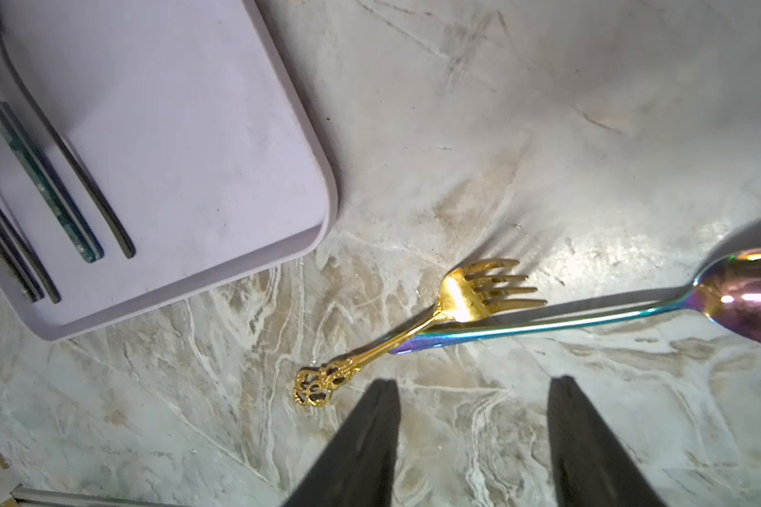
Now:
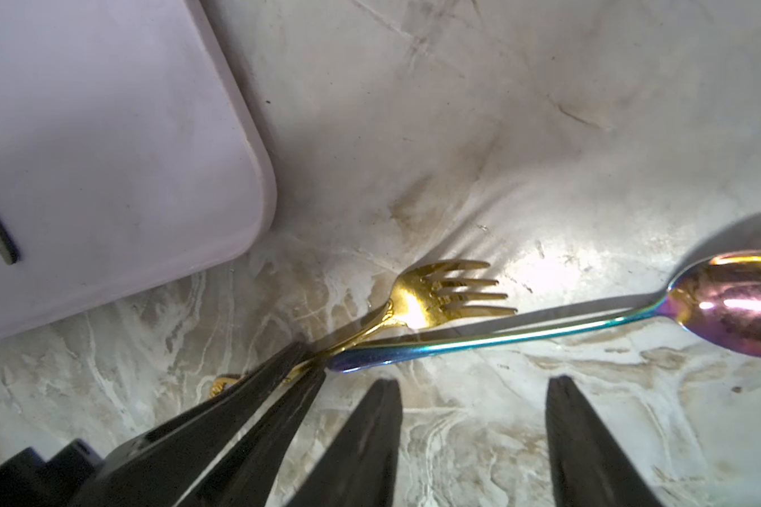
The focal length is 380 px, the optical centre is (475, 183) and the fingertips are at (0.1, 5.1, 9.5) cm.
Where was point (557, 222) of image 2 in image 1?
[585, 220]
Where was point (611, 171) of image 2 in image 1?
[635, 172]
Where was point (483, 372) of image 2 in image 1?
[521, 357]
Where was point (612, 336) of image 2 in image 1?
[641, 327]
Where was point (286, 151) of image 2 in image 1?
[344, 161]
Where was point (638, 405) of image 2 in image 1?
[669, 392]
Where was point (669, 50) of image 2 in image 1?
[688, 58]
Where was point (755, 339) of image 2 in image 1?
out of view
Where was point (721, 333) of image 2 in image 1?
[748, 326]
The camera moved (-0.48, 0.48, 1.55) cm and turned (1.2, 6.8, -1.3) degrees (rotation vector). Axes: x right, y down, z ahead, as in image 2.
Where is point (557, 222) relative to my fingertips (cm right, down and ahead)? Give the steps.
Same point in image 1: (585, 220)
Lens distortion: small
With the camera's turn undone = (585, 220) rotated by (-1.2, -6.8, 1.3) degrees = (537, 229)
Disparity in x = 537 - 557 = -20 px
Pixels from centre = 537 - 475 = 62 px
Depth = (focal length * move right - pixels from centre * move ahead) / disparity = (380 * (-0.48) - 62 * 1.55) / (-20) = (-182.4 - 96.1) / (-20) = -278.5 / (-20) = 13.9 cm
Right of the camera = (x - centre x) * depth / focal length = (557 - 475) * 13.9 / 380 = 3.0 cm
Down from the camera = (y - centre y) * depth / focal length = (222 - 183) * 13.9 / 380 = 1.4 cm
From the fingertips = (right, down, depth) - fingertips = (3.0, 1.4, 13.9) - (0.1, 5.1, 9.5) = (2.9, -3.7, 4.4) cm
Between the fingers? no
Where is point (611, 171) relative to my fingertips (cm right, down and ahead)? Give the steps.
Same point in image 1: (635, 172)
Lens distortion: small
With the camera's turn undone = (635, 172) rotated by (-1.2, -6.8, 1.3) degrees = (584, 183)
Disparity in x = 584 - 611 = -27 px
Pixels from centre = 584 - 475 = 109 px
Depth = (focal length * move right - pixels from centre * move ahead) / disparity = (380 * (-0.48) - 109 * 1.55) / (-27) = (-182.4 - 168.95) / (-27) = -351.35 / (-27) = 13.0 cm
Right of the camera = (x - centre x) * depth / focal length = (611 - 475) * 13.0 / 380 = 4.7 cm
Down from the camera = (y - centre y) * depth / focal length = (171 - 183) * 13.0 / 380 = -0.4 cm
From the fingertips = (right, down, depth) - fingertips = (4.7, -0.4, 13.0) - (0.1, 5.1, 9.5) = (4.6, -5.5, 3.5) cm
Between the fingers? no
